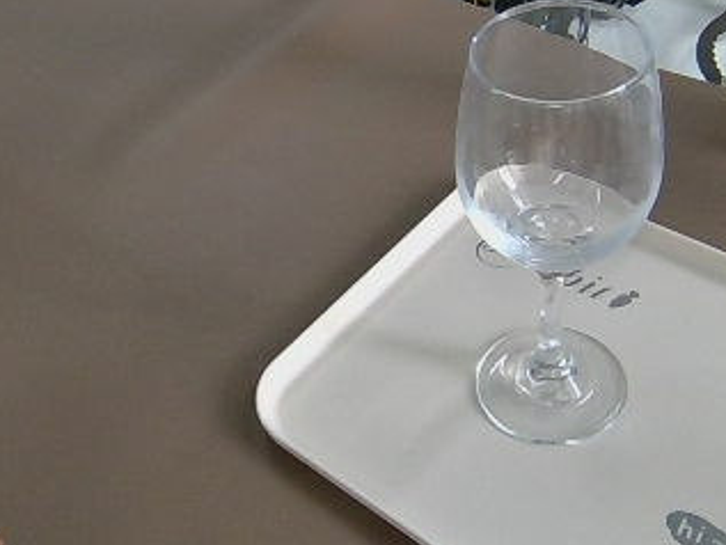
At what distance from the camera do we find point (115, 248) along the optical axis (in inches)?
24.63

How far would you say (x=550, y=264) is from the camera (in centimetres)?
42.2

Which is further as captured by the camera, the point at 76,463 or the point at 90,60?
the point at 90,60

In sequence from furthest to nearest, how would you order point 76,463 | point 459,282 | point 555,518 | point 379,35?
point 379,35 → point 459,282 → point 76,463 → point 555,518

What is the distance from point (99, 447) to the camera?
1.728 feet

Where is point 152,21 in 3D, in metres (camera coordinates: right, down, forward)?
(-0.161, -0.192, 0.793)

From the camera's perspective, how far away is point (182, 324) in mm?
578

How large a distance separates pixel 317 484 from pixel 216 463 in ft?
0.17

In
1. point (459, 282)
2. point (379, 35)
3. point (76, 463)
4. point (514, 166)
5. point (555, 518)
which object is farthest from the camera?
point (379, 35)

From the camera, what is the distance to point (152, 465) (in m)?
0.52

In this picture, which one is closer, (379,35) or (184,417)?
(184,417)

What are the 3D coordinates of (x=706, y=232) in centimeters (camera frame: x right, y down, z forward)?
(17.9, -2.2, 58.2)

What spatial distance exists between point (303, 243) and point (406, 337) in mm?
94

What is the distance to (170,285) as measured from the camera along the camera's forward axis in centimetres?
60.0

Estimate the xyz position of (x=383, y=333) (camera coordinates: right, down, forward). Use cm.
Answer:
(1.0, 3.1, 55.6)

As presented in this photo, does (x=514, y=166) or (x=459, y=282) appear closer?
(x=514, y=166)

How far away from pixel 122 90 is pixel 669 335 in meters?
0.41

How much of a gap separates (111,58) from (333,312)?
0.32 m

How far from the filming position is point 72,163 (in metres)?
0.69

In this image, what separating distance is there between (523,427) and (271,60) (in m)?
0.35

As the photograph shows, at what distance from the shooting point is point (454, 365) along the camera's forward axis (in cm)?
53.8

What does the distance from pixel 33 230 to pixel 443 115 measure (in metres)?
0.27

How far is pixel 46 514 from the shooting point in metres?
0.50
